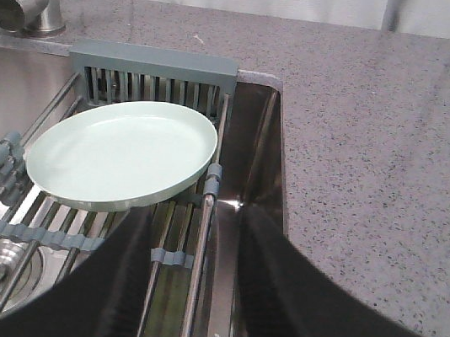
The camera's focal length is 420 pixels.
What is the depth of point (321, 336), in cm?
6.1
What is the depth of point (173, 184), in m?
0.347
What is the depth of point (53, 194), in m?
0.349
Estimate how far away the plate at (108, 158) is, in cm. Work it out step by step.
Physical size ≈ 17.6 cm
Edge pixels: (28, 173), (217, 139)
Size in the image = sqrt((217 - 28)^2 + (173 - 139)^2) = 192 px
Distance = focal length * physical size / size in the image = 420 * 17.6 / 192 = 38.5 cm
